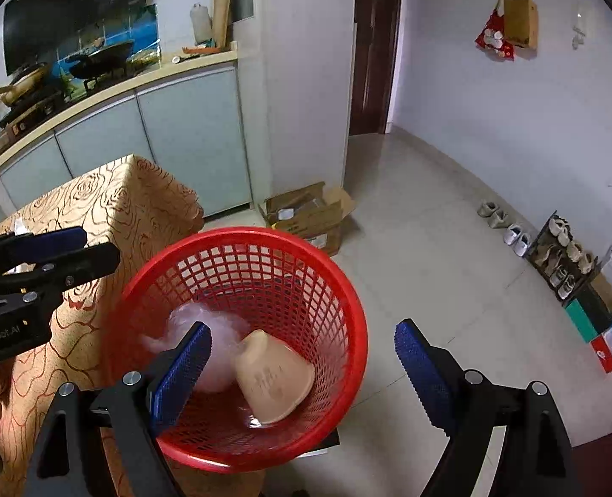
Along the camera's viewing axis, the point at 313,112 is 78.8 cm out.
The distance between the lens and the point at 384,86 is 175.6 cm.
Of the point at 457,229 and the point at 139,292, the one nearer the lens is the point at 139,292.
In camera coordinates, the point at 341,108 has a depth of 81.9 cm.
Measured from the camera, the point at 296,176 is 95.5 cm away.
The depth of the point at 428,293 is 98.9 cm.
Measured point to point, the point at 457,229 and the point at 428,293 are 49.3 cm apart.
